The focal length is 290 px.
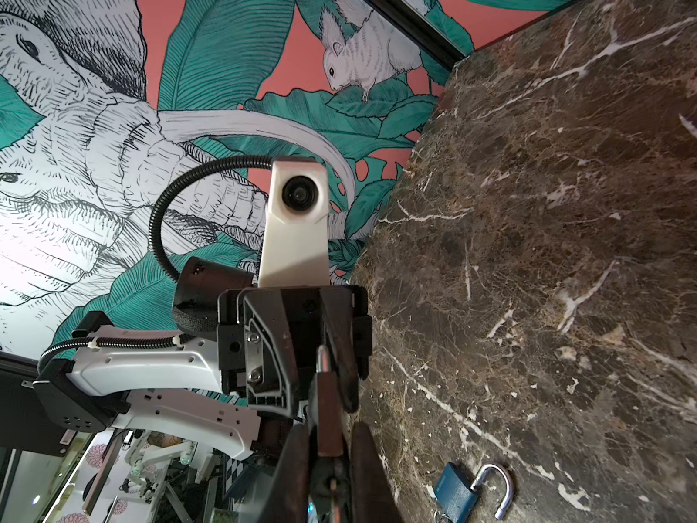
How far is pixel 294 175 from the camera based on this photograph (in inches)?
6.57

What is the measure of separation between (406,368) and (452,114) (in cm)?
45.8

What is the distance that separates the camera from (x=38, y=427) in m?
0.666

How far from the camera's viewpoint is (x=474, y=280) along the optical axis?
38.9 centimetres

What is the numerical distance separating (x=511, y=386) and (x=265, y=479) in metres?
0.645

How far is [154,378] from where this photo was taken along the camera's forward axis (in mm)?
300

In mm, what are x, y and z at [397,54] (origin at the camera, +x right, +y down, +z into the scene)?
(107, -431, 677)

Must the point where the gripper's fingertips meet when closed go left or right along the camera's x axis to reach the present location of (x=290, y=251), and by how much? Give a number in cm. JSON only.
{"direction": "left", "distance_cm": 2.9}

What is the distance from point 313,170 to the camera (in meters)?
0.168

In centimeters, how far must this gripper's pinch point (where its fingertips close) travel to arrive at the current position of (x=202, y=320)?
19.3

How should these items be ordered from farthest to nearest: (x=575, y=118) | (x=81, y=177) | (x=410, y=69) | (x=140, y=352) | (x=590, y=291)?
(x=410, y=69) → (x=81, y=177) → (x=575, y=118) → (x=140, y=352) → (x=590, y=291)

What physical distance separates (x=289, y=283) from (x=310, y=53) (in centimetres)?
60.8

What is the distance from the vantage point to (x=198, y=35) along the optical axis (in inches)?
22.04

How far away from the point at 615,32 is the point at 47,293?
1.037m

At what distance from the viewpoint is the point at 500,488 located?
0.881ft

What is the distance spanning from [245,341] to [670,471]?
27.5cm

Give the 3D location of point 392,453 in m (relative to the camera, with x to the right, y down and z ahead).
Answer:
(0.058, 0.242, 0.393)

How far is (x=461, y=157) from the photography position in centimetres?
51.1

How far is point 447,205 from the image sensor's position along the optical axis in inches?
19.52

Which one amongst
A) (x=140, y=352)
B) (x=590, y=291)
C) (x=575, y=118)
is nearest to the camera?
(x=590, y=291)

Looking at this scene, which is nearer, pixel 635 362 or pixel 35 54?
pixel 635 362

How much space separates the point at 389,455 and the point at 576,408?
0.238 meters

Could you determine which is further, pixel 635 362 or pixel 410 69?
pixel 410 69

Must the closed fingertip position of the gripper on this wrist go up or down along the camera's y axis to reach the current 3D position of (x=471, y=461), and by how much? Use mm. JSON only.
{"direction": "down", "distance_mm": 136}

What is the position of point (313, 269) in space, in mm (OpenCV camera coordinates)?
(-24, 6, 192)

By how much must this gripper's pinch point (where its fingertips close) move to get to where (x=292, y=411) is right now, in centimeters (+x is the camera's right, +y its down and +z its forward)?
(-1.7, 0.9, 3.4)

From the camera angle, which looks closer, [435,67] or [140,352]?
[140,352]
